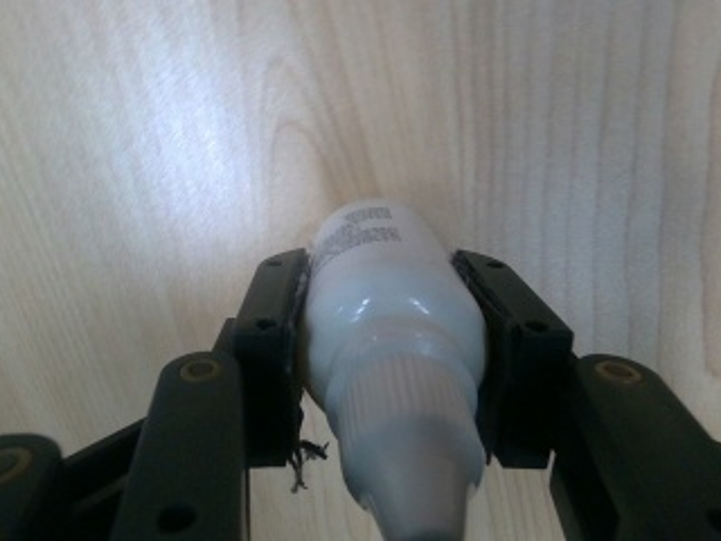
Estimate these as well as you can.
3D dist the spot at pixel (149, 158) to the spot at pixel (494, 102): 9.4 centimeters
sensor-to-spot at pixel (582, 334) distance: 15.7 centimeters
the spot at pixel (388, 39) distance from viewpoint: 12.4 centimeters
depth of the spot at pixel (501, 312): 8.3 centimeters
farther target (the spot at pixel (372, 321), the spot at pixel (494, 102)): The spot at pixel (494, 102)
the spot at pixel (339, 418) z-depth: 6.7 centimeters
